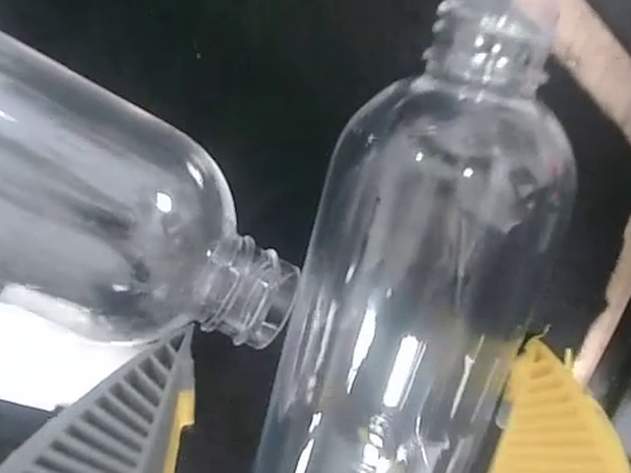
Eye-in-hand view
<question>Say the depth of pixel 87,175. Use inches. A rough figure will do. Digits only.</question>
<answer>5</answer>
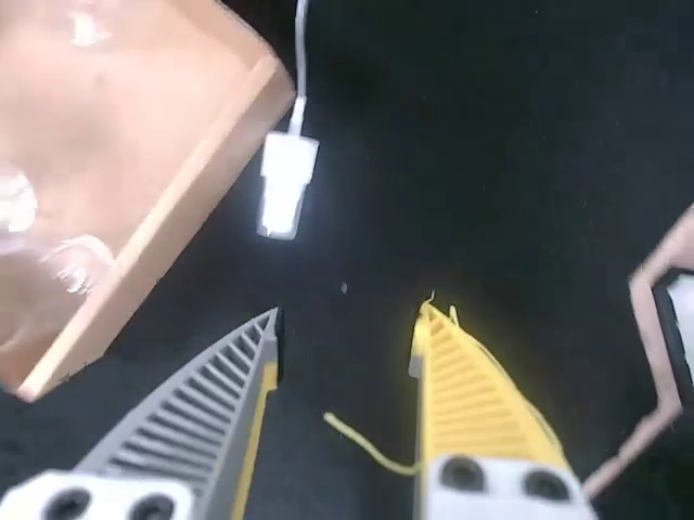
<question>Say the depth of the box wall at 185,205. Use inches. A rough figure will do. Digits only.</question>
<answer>8</answer>
